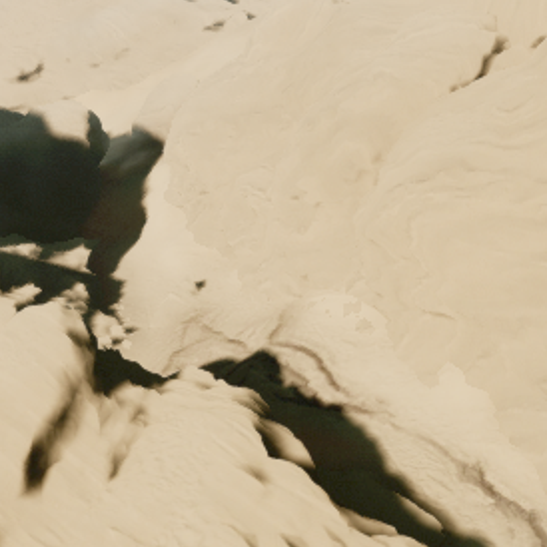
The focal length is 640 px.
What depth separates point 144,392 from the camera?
28653mm

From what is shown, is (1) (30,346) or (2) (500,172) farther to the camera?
(2) (500,172)

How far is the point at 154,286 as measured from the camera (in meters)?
52.9

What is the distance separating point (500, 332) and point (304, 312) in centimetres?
1474

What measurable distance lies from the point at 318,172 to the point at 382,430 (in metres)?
15.5

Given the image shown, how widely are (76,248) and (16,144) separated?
18.4 meters

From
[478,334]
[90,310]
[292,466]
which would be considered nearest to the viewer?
[292,466]

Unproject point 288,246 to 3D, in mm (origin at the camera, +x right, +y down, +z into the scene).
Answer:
(730, -1997, 44411)

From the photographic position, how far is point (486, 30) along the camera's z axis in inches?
1448

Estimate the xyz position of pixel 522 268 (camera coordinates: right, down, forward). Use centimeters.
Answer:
(947, -44, 2831)

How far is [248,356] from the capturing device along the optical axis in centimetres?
4029

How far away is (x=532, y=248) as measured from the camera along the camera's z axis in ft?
93.2

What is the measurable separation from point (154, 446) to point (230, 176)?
28281 millimetres

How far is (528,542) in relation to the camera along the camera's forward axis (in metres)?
26.2

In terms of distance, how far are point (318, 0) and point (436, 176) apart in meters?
22.6

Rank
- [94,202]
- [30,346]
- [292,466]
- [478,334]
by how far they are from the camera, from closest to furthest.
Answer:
1. [292,466]
2. [30,346]
3. [478,334]
4. [94,202]

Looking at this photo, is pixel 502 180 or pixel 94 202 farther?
pixel 94 202

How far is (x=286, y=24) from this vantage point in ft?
163

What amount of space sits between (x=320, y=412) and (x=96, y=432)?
13102mm

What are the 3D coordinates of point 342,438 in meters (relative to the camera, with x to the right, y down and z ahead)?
(2.86, 7.52, 32.75)

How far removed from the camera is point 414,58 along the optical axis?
36508mm

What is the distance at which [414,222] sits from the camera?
30.9 meters
